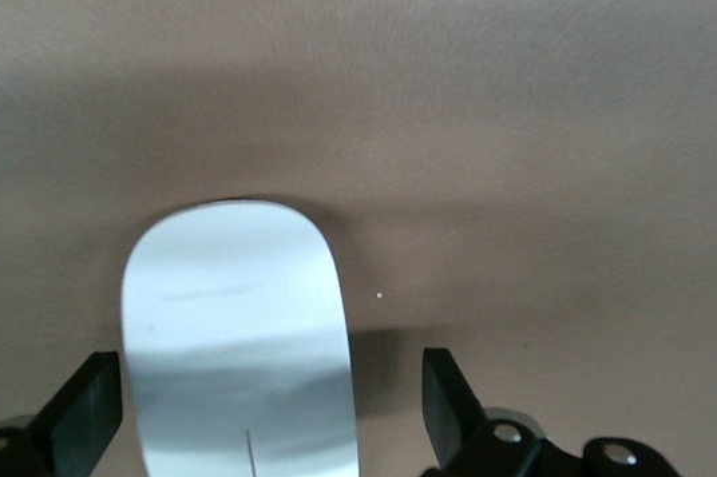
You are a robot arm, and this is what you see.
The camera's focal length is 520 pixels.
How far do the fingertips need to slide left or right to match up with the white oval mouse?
left 0.8 centimetres

